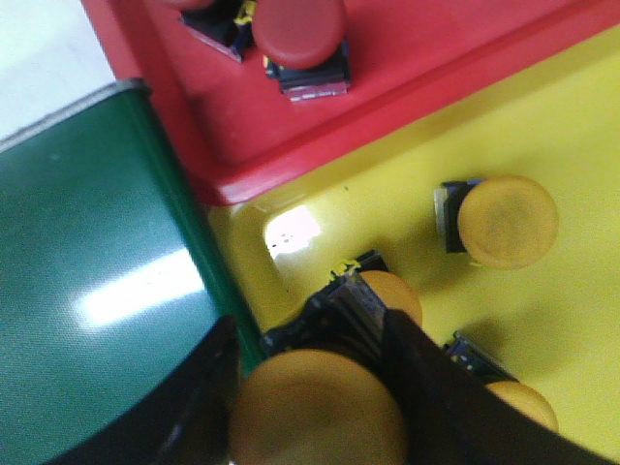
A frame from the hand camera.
more remote of the red button at (297, 33) and the red tray at (422, 53) ... red tray
the yellow tray at (543, 125) camera distance (inches) ... 10.1
the red tray at (422, 53) to the yellow button at (509, 222) dist (inches) ... 4.5
width of the yellow button at (509, 222) in scene (inches) ... 1.5
